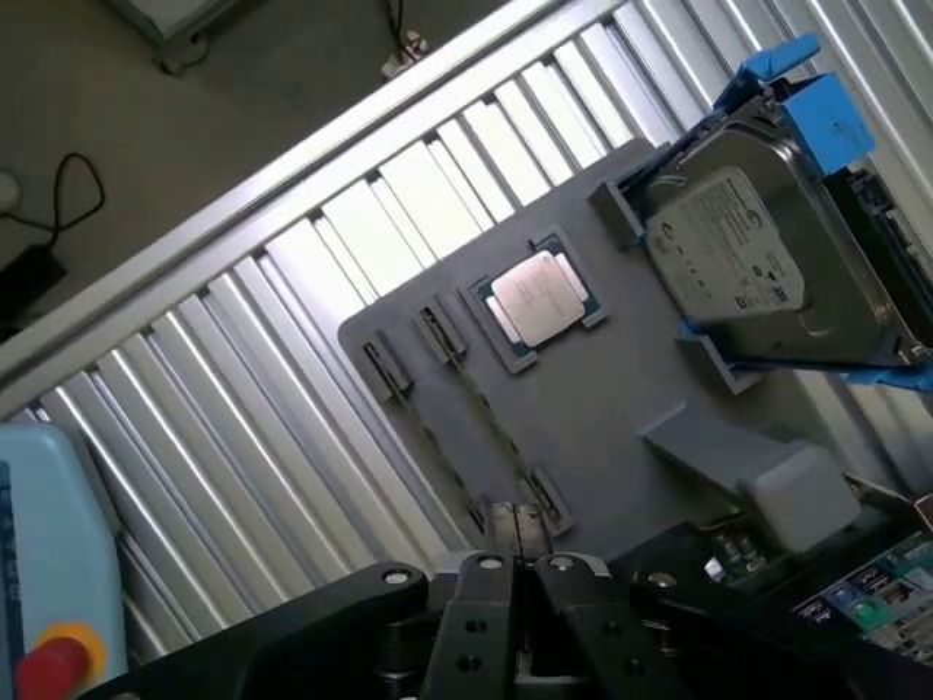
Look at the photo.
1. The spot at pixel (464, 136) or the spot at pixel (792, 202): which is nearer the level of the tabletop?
the spot at pixel (464, 136)
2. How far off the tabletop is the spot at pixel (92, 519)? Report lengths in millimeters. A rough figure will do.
36 millimeters
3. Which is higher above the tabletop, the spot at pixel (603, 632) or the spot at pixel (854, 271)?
the spot at pixel (603, 632)
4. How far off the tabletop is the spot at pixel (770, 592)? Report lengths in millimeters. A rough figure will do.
17 millimeters
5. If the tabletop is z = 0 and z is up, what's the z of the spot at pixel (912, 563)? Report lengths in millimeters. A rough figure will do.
38 millimeters
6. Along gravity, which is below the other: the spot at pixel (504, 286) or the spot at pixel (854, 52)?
the spot at pixel (854, 52)
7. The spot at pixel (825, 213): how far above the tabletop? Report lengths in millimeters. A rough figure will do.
154 millimeters
